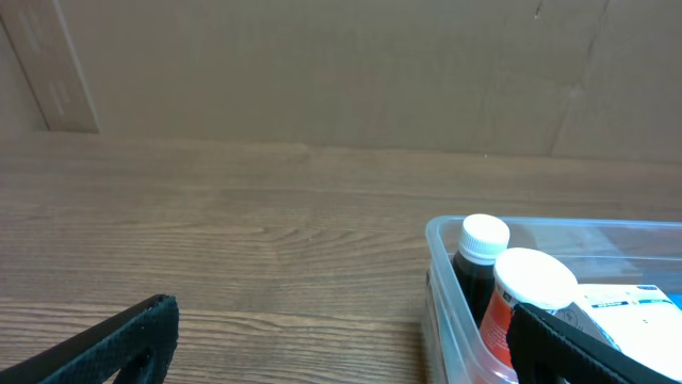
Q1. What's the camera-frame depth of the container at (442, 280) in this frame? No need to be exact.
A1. 21cm

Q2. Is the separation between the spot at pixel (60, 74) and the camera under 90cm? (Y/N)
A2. Y

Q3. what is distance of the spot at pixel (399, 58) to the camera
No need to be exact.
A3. 54cm

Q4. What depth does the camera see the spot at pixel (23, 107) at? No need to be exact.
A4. 59cm

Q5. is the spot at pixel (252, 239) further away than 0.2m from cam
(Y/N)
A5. Y

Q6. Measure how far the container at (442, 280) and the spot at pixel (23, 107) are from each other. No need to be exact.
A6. 74cm

